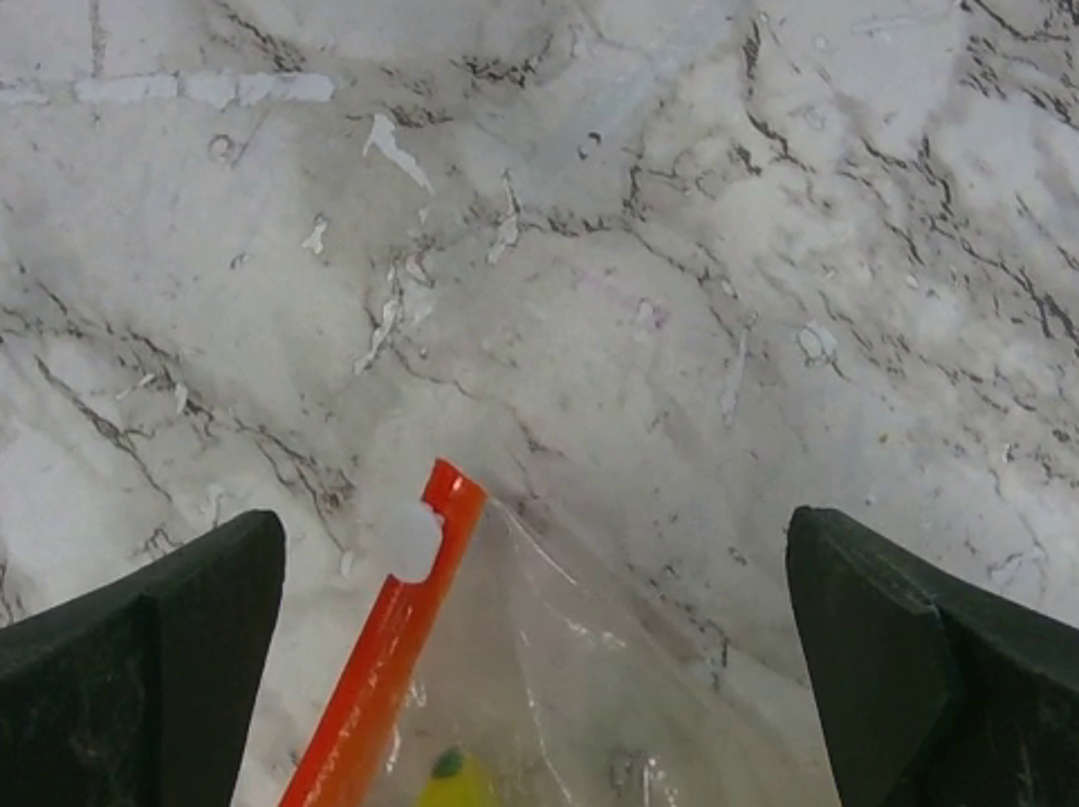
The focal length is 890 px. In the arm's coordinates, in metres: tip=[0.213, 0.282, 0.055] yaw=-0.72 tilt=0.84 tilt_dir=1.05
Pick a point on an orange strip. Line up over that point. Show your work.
Orange strip: at (335, 774)
Spot straight below the gripper: (579, 489)
Offset right in the picture ≈ -0.048 m
Offset up in the picture ≈ -0.058 m
Picture right, in the arm's axes = (cos(yaw), sin(yaw)) = (cos(-0.72), sin(-0.72)) = (0.752, -0.659)
Picture up, in the arm's axes = (-sin(yaw), cos(yaw)) = (0.659, 0.752)
Move = offset right · picture right + offset up · picture up = -0.048 · (0.752, -0.659) + (-0.058) · (0.659, 0.752) = (-0.074, -0.012) m
Goal = tip + move = (0.213, 0.282) + (-0.074, -0.012) = (0.139, 0.270) m
Length of the move = √((-0.074)² + (-0.012)²) = 0.075 m
Already lined up (within 0.02 m)? 0.075 ≥ 0.02, so no
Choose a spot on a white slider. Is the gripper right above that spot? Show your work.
White slider: at (409, 539)
Spot straight below the gripper: (579, 489)
Offset right in the picture ≈ -0.032 m
Offset up in the picture ≈ -0.009 m
Picture right, in the arm's axes = (cos(yaw), sin(yaw)) = (cos(-0.72), sin(-0.72)) = (0.752, -0.659)
Picture up, in the arm's axes = (-sin(yaw), cos(yaw)) = (0.659, 0.752)
Move = offset right · picture right + offset up · picture up = -0.032 · (0.752, -0.659) + (-0.009) · (0.659, 0.752) = (-0.030, 0.014) m
Goal = tip + move = (0.213, 0.282) + (-0.030, 0.014) = (0.183, 0.296) m
Length of the move = √((-0.030)² + 0.014²) = 0.033 m
Lined up (within 0.02 m)? 0.033 ≥ 0.02, so no
